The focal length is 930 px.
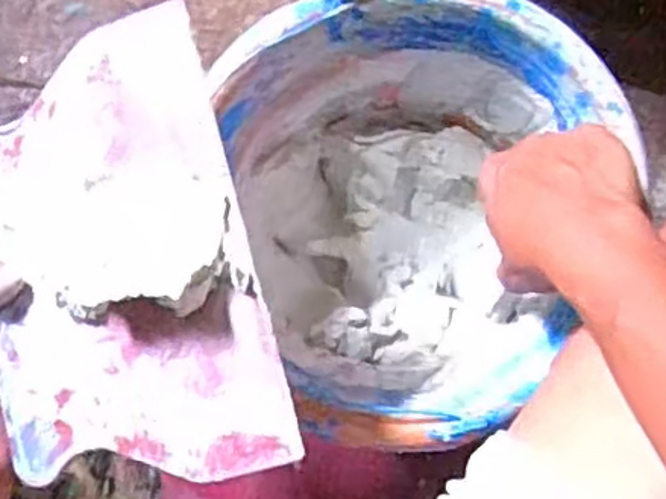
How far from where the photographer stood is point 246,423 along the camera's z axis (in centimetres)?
41.8

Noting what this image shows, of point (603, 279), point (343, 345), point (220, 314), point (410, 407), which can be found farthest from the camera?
point (343, 345)

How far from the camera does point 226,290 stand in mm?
420

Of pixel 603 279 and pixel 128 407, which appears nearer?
pixel 603 279

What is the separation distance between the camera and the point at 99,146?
0.437 metres

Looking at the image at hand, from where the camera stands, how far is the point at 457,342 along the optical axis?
1.919 feet

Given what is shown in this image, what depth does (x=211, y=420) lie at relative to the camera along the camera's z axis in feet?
1.387

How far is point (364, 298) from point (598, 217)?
238 millimetres

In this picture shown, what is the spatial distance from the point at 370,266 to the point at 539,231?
0.693ft

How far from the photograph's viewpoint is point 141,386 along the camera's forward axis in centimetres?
43.4

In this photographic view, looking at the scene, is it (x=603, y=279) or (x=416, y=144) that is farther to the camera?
(x=416, y=144)

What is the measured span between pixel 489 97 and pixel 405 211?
0.318 feet

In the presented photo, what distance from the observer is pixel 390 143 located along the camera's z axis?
60.9 centimetres

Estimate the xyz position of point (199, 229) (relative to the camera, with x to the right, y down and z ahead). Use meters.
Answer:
(-0.058, -0.009, 0.414)

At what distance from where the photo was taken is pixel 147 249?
0.412m

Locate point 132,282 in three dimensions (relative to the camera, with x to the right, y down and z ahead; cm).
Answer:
(-8.5, 1.4, 40.6)

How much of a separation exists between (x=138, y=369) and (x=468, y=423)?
0.163 metres

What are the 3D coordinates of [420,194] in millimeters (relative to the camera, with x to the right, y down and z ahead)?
(61, -38, 639)

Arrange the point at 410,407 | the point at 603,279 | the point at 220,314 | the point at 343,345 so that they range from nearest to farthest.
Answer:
the point at 603,279
the point at 220,314
the point at 410,407
the point at 343,345

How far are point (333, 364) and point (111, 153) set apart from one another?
0.665 feet

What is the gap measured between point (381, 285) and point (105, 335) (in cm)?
22.2

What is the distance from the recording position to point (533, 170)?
445 mm

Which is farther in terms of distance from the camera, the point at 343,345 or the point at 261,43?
the point at 343,345
